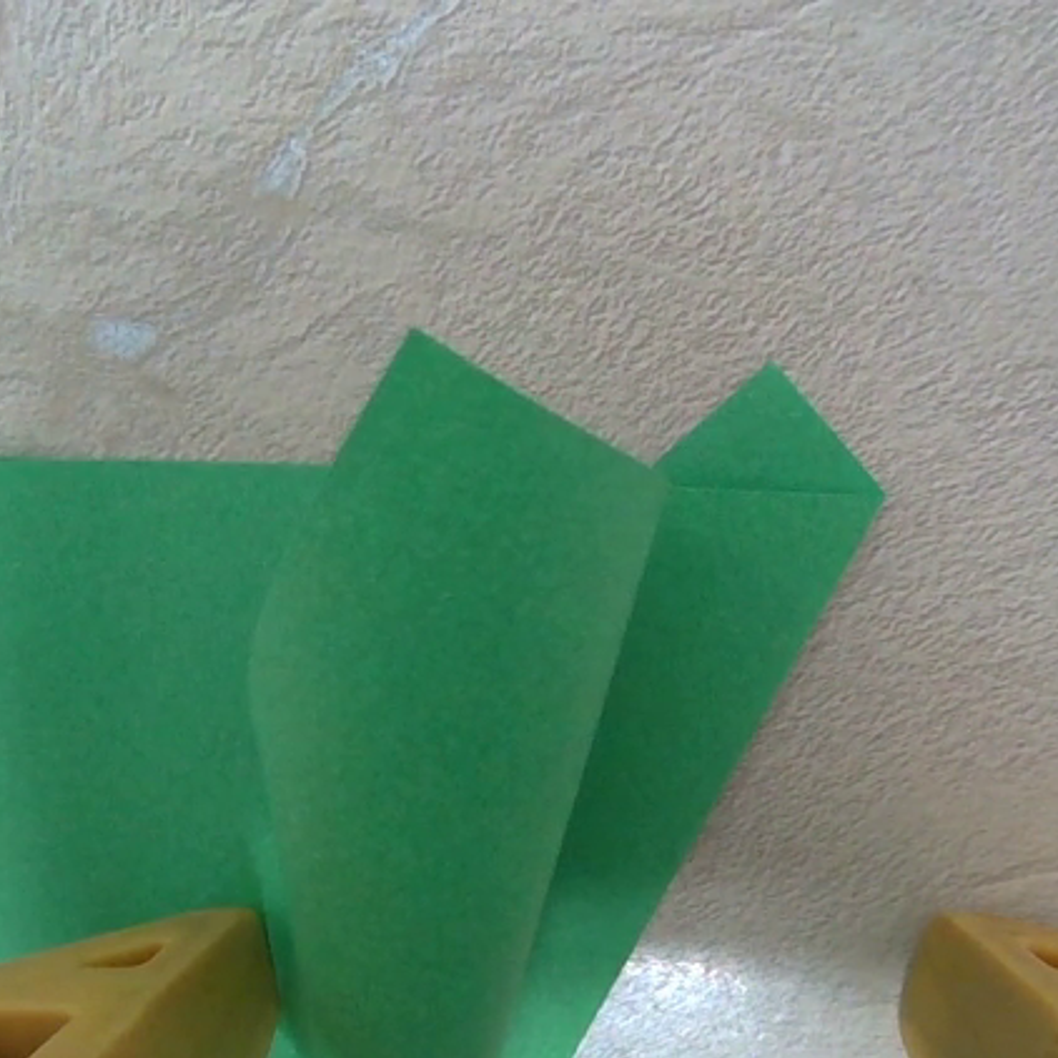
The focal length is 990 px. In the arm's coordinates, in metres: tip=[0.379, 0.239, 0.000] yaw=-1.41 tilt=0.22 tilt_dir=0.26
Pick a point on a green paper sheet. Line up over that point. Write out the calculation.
Green paper sheet: at (422, 700)
Where the gripper would land: (597, 951)
Error right in the image ≈ -0.014 m
Error up in the image ≈ 0.028 m
Image right, in the arm's axes = (cos(yaw), sin(yaw)) = (cos(-1.41), sin(-1.41)) = (0.160, -0.987)
Image up, in the arm's axes = (-sin(yaw), cos(yaw)) = (0.987, 0.160)
Move = error right × image right + error up × image up = -0.014 × (0.160, -0.987) + 0.028 × (0.987, 0.160) = (0.025, 0.018) m
Target = tip + move = (0.379, 0.239) + (0.025, 0.018) = (0.404, 0.257) m
Distance to move = √(0.025² + 0.018²) = 0.031 m
Lined up already (within 0.02 m)? 0.031 ≥ 0.02, so no
